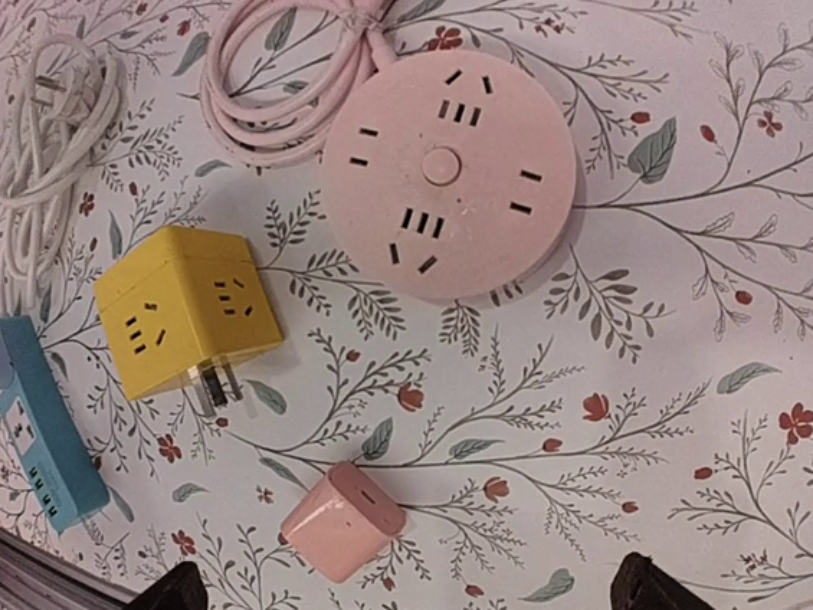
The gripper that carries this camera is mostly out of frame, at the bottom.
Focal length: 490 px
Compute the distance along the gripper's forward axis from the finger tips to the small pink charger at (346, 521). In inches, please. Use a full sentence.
Depth-wise, along the approach, the small pink charger at (346, 521) lies in front of the fingers by 3.5 inches.
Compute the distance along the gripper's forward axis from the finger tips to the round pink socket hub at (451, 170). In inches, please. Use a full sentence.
Depth-wise, along the approach, the round pink socket hub at (451, 170) lies in front of the fingers by 4.8 inches.
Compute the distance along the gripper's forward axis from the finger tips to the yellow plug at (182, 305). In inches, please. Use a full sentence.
Depth-wise, along the approach, the yellow plug at (182, 305) lies in front of the fingers by 4.2 inches.
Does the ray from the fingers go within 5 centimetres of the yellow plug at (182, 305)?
No.
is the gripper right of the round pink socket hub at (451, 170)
No.
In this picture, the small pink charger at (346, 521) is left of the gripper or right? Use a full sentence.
The lateral correction needed for the small pink charger at (346, 521) is to the left.
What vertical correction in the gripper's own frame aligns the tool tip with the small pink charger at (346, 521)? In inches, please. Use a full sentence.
The gripper's vertical error to the small pink charger at (346, 521), expressed in its own frame, is 2.7 inches down.
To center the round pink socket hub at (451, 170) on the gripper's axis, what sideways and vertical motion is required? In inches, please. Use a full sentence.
To line the gripper up with the round pink socket hub at (451, 170) in its own frame, it should move 0.7 inches to the right and 2.8 inches up.
